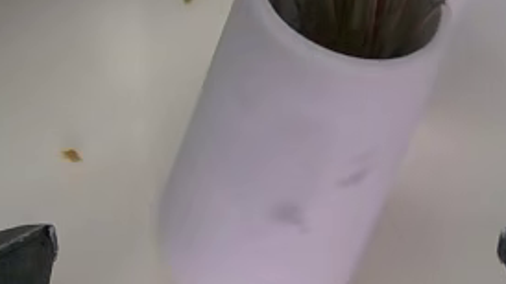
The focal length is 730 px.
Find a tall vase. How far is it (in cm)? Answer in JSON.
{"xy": [298, 131], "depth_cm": 20.1}
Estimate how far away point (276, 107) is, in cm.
19.8
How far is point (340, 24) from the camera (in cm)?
21.3
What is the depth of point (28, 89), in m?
0.338
